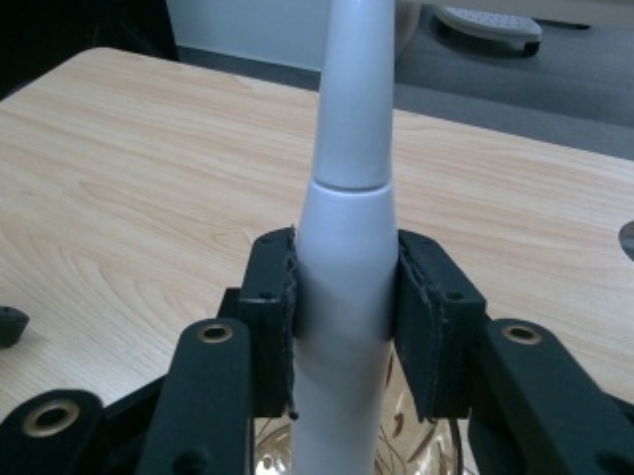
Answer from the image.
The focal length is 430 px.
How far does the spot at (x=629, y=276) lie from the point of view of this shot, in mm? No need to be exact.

roughly 258 mm

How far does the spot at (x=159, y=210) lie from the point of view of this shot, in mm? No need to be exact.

roughly 299 mm

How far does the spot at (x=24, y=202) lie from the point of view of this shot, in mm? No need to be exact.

roughly 307 mm

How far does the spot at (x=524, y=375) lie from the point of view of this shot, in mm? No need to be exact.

roughly 61 mm

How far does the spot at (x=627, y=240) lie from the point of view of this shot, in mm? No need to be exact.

roughly 295 mm

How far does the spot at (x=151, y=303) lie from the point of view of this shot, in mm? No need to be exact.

roughly 250 mm

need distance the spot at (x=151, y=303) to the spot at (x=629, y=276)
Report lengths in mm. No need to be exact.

roughly 282 mm

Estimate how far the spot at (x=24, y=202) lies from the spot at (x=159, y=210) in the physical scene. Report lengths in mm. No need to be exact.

roughly 104 mm

